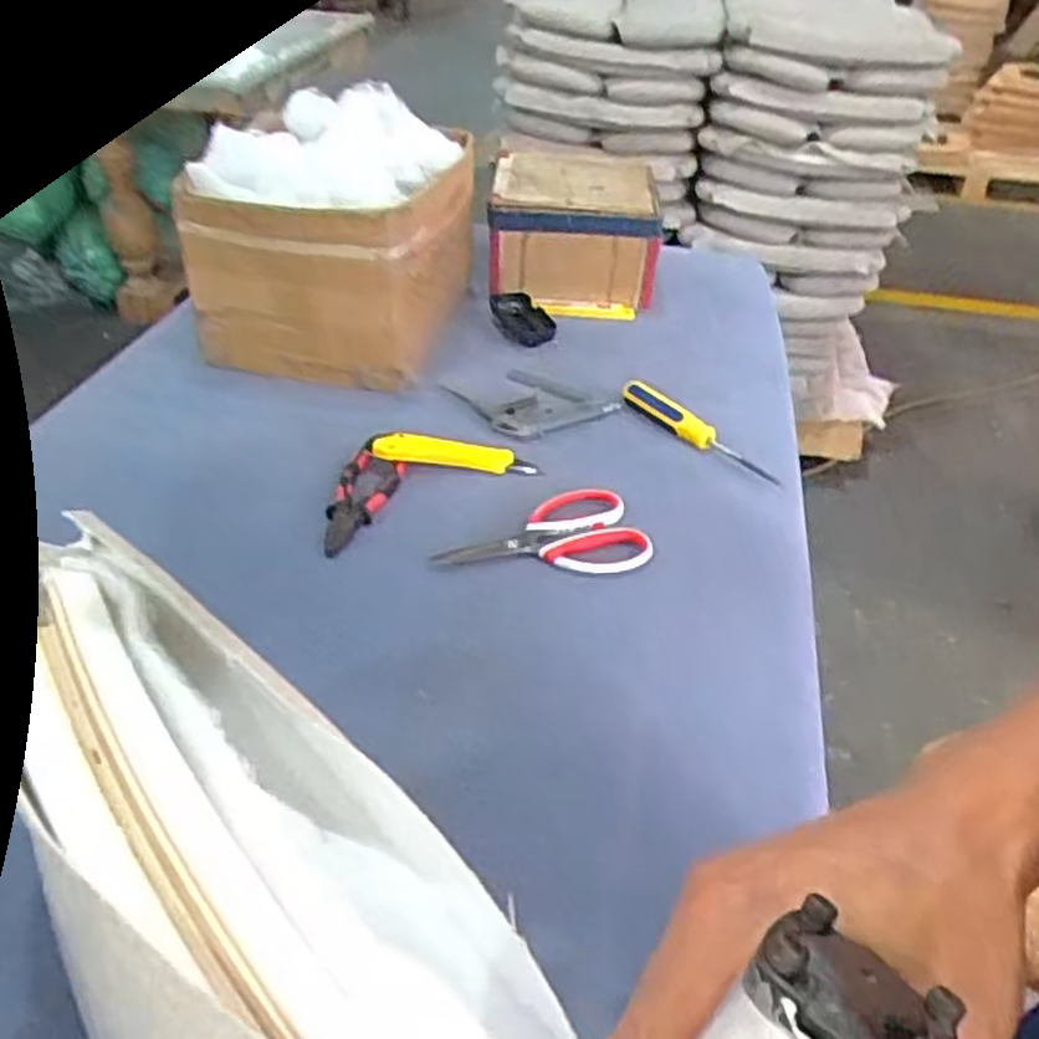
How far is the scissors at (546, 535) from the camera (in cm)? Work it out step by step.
Edge pixels: (434, 554), (654, 553)
Real size across the line of sight ≈ 19.0 cm
Size in the image = √((654 - 434)² + (554 - 553)²) = 220 px
Focal length ≈ 910 px
Depth = focal length × real size / size in the image = 910 × 19.0 / 220 = 78.6 cm
